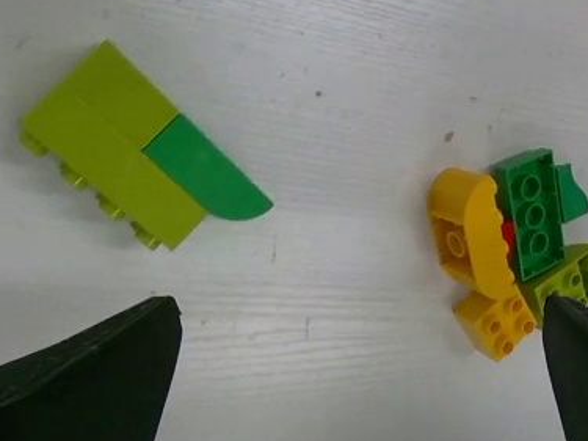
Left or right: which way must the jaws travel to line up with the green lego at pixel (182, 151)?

Left, as far as I can tell.

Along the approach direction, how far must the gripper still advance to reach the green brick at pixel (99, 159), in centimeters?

Around 7 centimeters to go.

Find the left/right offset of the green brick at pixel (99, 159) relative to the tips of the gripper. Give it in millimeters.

Close to 86 millimeters left.

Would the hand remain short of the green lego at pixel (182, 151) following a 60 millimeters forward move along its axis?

yes

